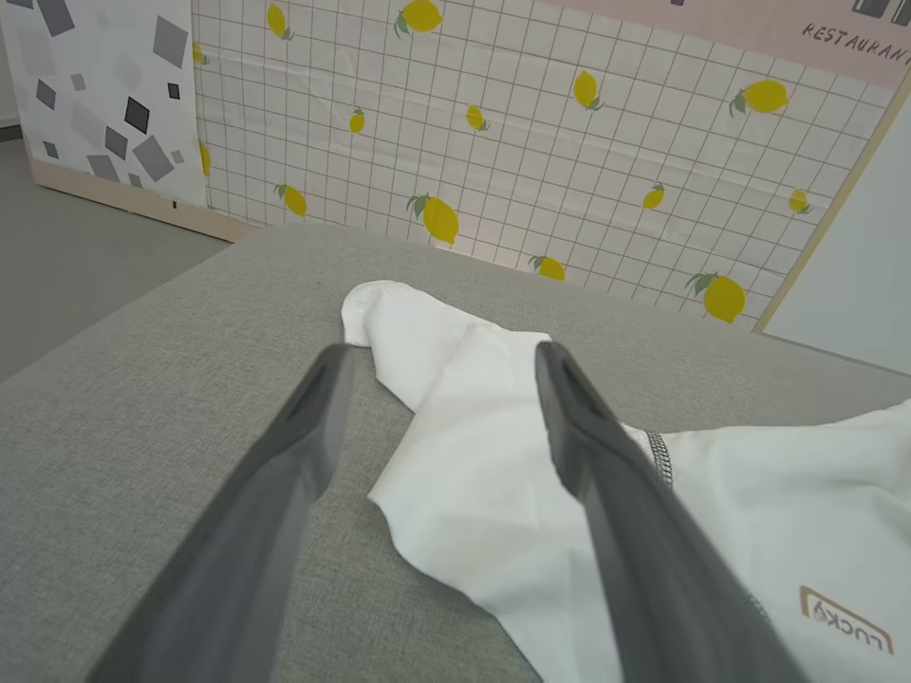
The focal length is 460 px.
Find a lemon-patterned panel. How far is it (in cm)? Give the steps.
Position in the image: (530, 122)
Endpoints: (197, 70), (829, 203)
Apparent size = sqrt((829 - 197)^2 + (203 - 70)^2) = 646 px
Actual size: about 123.7 cm
Depth = focal length * actual size / apparent size = 460 * 123.7 / 646 = 88.1 cm
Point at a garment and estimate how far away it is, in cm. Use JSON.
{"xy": [814, 492], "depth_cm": 24.6}
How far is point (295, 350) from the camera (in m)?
0.299
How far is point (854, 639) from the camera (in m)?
0.191
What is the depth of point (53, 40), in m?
0.995
